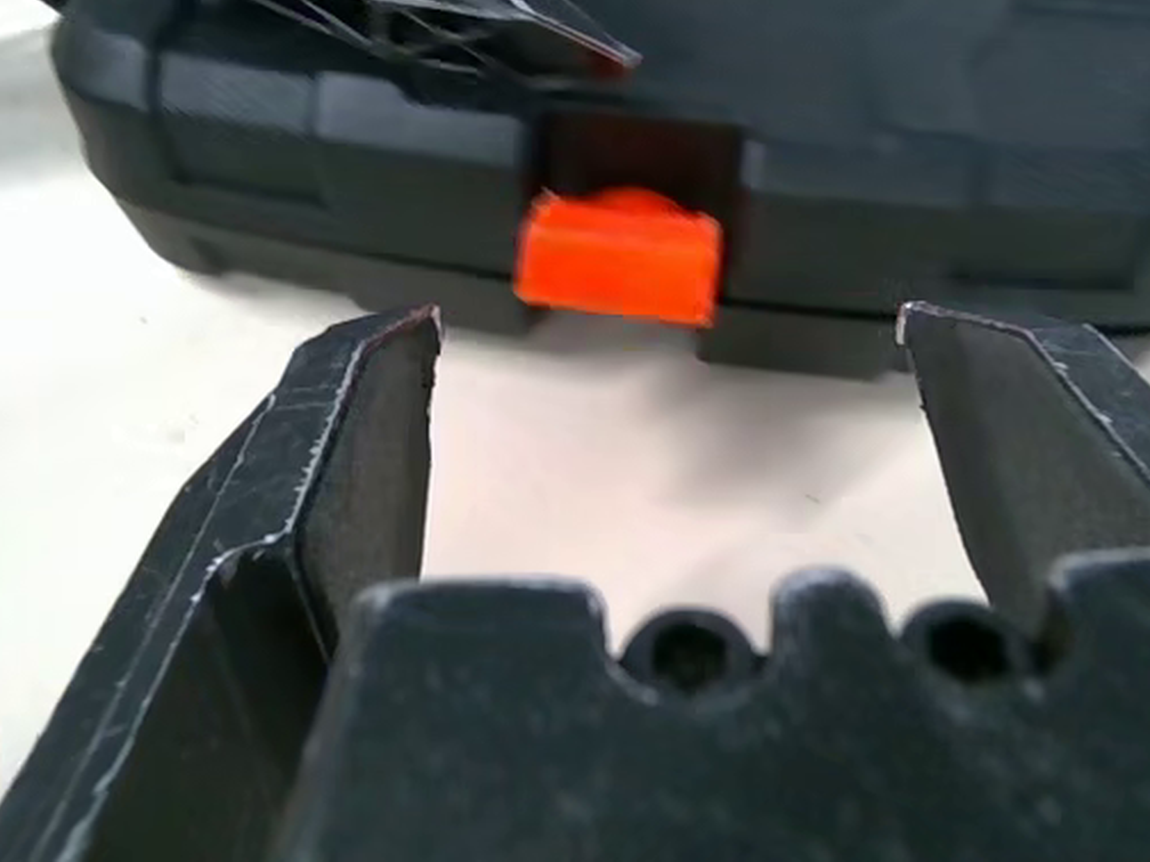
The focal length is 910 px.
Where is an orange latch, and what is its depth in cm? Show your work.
Pixel: (619, 251)
Edge pixels: (521, 238), (721, 265)
Apparent size = sqrt((721 - 521)^2 + (265 - 238)^2) = 202 px
Actual size: about 3.3 cm
Depth = focal length * actual size / apparent size = 910 * 3.3 / 202 = 14.9 cm
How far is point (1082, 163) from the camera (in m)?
0.153
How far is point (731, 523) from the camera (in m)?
0.183
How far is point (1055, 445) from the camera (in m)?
0.074
